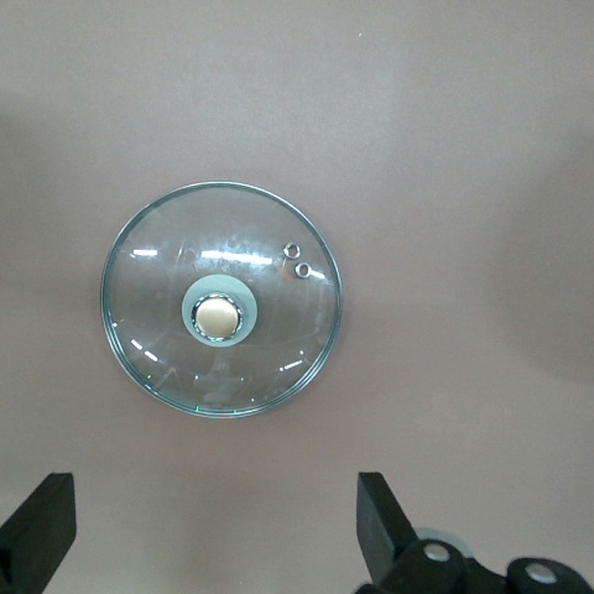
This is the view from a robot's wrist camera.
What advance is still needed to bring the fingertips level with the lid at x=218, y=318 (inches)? 10.3
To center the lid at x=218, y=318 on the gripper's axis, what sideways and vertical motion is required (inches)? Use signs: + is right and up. -0.6, 1.0
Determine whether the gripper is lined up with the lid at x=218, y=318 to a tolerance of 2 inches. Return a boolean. true
